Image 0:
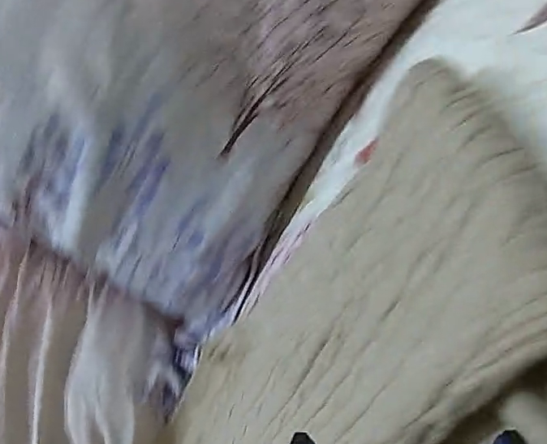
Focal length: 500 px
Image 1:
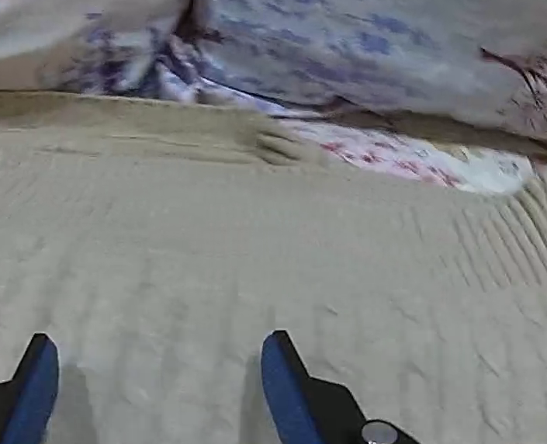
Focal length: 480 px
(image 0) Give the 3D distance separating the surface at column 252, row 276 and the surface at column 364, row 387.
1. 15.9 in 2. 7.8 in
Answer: 2. 7.8 in
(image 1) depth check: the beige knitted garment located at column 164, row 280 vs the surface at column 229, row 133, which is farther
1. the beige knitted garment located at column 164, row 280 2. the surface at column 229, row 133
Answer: 2. the surface at column 229, row 133
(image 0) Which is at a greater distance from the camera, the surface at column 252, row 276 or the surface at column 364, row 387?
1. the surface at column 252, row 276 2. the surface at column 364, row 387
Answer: 1. the surface at column 252, row 276
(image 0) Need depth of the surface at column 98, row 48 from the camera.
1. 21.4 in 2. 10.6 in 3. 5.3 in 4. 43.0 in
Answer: 2. 10.6 in
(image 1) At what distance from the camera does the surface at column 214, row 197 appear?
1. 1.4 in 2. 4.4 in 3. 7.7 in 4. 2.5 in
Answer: 3. 7.7 in
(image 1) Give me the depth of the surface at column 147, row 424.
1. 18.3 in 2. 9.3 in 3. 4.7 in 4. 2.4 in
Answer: 3. 4.7 in
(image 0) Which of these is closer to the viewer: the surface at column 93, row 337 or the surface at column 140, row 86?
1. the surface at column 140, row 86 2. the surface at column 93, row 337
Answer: 1. the surface at column 140, row 86
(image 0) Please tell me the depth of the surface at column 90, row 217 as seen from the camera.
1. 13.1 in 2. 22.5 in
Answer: 1. 13.1 in
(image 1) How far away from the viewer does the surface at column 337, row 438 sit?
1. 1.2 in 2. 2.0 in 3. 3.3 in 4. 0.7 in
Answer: 3. 3.3 in
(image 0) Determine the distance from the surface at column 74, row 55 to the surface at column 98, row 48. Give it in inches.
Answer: 0.7 in
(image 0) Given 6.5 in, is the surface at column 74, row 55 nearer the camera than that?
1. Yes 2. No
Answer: 2. No
